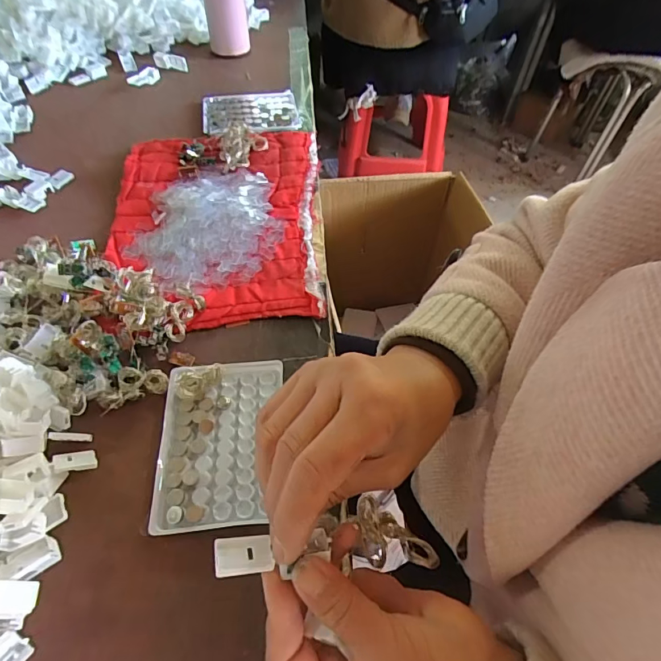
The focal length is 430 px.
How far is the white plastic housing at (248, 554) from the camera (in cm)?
20.7
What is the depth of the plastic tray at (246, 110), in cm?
59.8
